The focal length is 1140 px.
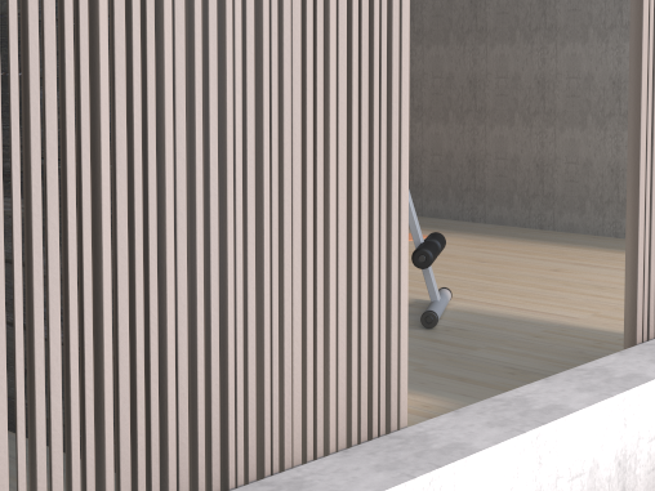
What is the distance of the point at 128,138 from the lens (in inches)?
68.9

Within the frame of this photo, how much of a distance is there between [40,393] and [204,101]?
0.53 m

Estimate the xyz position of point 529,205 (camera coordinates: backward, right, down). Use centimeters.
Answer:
(-693, 122, -24)

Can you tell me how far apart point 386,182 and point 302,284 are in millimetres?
264

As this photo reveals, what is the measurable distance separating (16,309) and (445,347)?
2.53 meters

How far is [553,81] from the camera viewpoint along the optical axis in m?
6.71

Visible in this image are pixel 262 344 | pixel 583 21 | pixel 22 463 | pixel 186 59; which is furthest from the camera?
pixel 583 21

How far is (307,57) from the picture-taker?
1963 mm

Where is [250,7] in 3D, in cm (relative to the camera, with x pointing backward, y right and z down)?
(-185, -13, -39)

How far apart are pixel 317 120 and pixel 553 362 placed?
2.01m

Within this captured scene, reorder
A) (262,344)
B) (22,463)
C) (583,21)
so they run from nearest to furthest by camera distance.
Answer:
(22,463) < (262,344) < (583,21)

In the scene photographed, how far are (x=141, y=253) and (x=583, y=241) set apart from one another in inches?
196

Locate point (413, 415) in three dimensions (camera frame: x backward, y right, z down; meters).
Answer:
(-3.20, 0.24, 0.47)

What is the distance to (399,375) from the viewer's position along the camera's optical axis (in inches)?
88.6

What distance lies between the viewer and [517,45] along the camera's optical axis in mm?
6850

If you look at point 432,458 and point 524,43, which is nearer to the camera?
point 432,458

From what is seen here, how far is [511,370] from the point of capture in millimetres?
3667

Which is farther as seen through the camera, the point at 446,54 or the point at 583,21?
the point at 446,54

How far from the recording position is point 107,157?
168 cm

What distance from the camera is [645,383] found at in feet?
8.34

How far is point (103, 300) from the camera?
5.59 feet

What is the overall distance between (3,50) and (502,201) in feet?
15.0

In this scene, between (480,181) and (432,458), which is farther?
(480,181)
